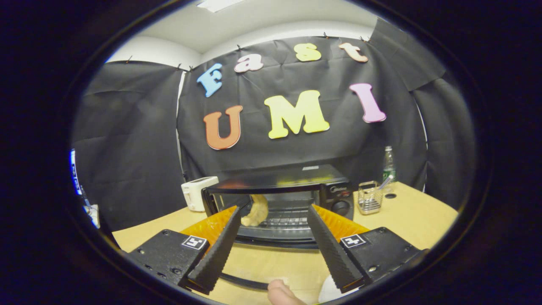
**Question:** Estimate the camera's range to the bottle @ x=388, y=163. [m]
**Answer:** 0.413 metres

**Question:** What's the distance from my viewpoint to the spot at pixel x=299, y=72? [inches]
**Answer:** 30.3 inches

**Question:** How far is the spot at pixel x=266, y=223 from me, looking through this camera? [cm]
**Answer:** 34.1 centimetres

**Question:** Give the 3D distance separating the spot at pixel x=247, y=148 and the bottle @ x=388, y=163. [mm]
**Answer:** 771 millimetres

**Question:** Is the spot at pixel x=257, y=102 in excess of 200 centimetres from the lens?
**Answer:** no

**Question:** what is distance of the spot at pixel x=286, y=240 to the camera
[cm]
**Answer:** 26.1 centimetres

